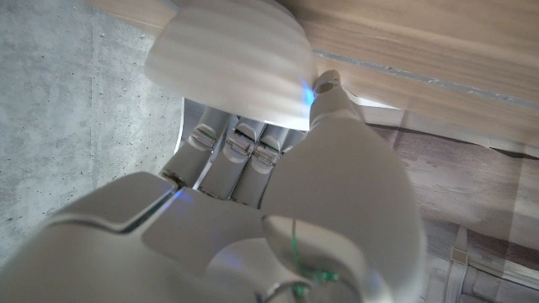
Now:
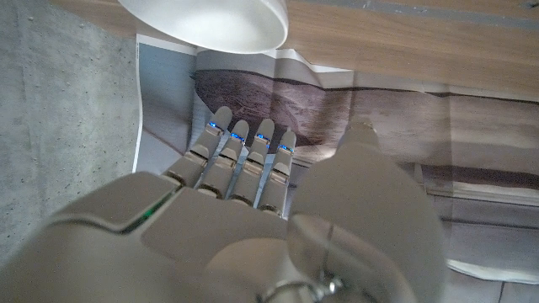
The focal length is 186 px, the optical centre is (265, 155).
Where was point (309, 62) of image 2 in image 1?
[353, 94]
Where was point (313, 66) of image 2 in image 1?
[357, 99]
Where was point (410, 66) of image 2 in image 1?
[477, 123]
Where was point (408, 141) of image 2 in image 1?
[457, 200]
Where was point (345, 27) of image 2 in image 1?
[403, 86]
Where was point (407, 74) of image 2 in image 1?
[470, 126]
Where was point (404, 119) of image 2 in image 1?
[456, 174]
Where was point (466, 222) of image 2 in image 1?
out of view
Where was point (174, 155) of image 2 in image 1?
hidden
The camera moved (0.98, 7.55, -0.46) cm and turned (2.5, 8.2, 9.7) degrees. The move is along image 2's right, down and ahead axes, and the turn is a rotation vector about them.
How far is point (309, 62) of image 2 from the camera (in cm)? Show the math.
Same point in image 1: (353, 94)
Lens distortion: small, but non-square pixels can throw off triangulation
Estimated depth: about 44.6 cm
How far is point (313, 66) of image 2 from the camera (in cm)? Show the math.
Same point in image 1: (357, 99)
Lens distortion: small, but non-square pixels can throw off triangulation
Estimated depth: about 46.0 cm
